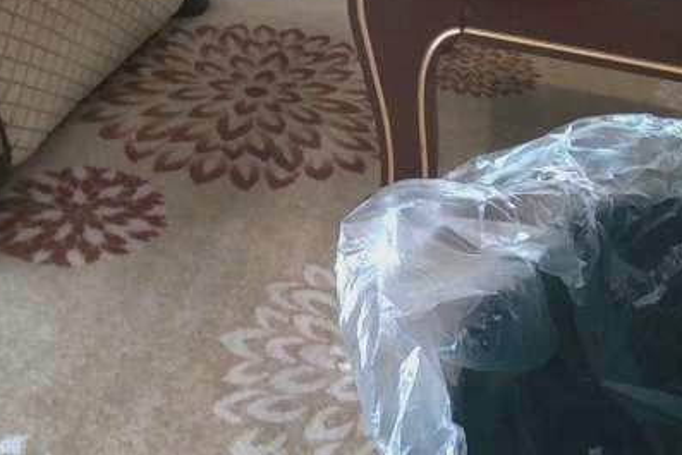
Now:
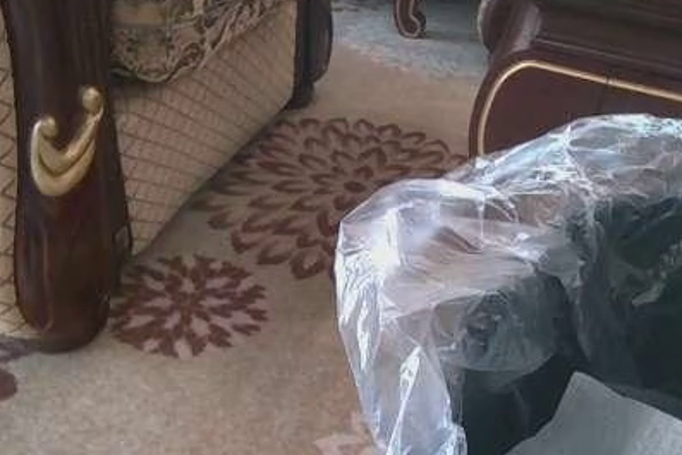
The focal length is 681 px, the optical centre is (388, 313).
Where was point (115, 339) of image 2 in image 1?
[1, 252]
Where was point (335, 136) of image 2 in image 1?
[234, 42]
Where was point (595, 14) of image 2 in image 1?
out of view
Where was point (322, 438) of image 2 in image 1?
[225, 334]
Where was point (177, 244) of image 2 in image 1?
[66, 156]
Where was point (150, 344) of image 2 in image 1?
[40, 255]
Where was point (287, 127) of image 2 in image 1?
[183, 36]
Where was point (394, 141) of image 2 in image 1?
[297, 45]
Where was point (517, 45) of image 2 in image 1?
out of view
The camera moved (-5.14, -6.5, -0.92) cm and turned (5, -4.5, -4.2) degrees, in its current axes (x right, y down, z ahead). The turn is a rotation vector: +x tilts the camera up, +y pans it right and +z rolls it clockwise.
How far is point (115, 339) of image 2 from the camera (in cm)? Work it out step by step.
Match in image 1: (1, 252)
Lens distortion: small
With the camera's turn undone = (1, 252) rotated by (-5, 4.5, 4.2) degrees = (74, 288)
Shift in y = 288 - 339 = -51 px
Pixels from centre = 288 - 313 = -25 px
Depth = (focal length × move down - pixels from centre × move ahead) / shift = (681 × (-6.5) - (-25) × (-0.92)) / (-51) = (-4426.5 - 23) / (-51) = -4449.5 / (-51) = 87.2 cm
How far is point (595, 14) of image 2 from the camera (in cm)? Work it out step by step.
Match in image 1: out of view, so can't triangulate
Estimated depth ≈ 60.9 cm
